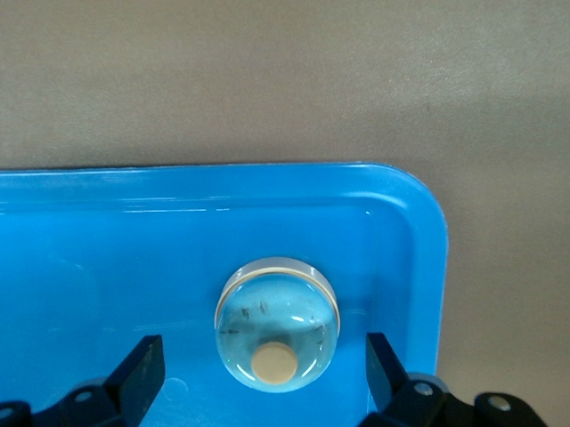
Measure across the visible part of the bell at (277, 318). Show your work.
Physical size ≈ 6.2 cm
Endpoints: (277, 257), (277, 392)
Size in the image = 392 − 257 = 135 px
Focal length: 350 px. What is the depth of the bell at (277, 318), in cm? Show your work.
Depth = focal length × physical size / size in the image = 350 × 6.2 / 135 = 16.1 cm
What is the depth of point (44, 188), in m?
0.142
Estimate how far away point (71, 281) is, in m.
0.184
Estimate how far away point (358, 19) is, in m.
0.153
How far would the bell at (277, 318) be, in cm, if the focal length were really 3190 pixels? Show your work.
Depth = focal length × physical size / size in the image = 3190 × 6.2 / 135 = 146.5 cm
